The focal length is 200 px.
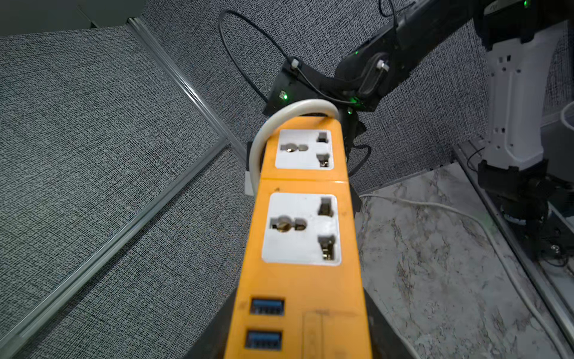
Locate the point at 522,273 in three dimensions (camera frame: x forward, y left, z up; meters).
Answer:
(0.361, -0.413, -0.152)

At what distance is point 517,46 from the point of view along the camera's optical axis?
0.904 feet

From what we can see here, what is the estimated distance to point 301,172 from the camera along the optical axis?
9.6 centimetres

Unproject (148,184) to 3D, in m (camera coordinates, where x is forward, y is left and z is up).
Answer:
(0.595, 0.431, -0.003)

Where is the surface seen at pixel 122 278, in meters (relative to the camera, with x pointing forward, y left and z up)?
(0.507, 0.433, -0.224)

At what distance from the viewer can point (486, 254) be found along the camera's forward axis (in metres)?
0.413

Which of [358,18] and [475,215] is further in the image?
[358,18]

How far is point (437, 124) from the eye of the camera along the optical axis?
64.7 cm

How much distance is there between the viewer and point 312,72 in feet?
0.792

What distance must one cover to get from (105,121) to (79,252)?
332mm

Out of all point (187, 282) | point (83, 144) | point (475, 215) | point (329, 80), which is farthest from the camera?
point (187, 282)

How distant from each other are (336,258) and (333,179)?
0.035 metres

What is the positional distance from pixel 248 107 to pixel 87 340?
74.0 centimetres

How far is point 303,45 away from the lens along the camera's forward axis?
0.617m

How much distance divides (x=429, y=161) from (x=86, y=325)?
105.2 centimetres

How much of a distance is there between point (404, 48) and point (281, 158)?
0.893 ft

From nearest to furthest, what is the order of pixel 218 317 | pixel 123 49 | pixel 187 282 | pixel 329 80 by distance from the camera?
pixel 218 317
pixel 329 80
pixel 187 282
pixel 123 49

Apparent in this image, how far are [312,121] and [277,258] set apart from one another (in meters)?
0.077

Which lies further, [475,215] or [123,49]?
[123,49]

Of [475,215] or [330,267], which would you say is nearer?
[330,267]

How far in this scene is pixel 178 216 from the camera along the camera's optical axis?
0.641 m

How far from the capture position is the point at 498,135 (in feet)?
1.123

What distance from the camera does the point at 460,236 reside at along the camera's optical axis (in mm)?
467
